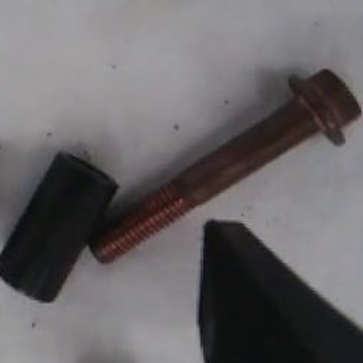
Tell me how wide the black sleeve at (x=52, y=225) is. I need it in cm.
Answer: 1.7 centimeters
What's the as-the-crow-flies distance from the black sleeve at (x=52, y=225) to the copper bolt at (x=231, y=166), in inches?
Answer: 1.8 inches
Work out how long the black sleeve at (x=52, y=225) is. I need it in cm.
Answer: 3.3 centimeters
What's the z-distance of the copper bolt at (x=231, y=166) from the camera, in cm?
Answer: 17.1 centimeters
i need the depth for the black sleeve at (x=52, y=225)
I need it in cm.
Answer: 16.9 centimeters
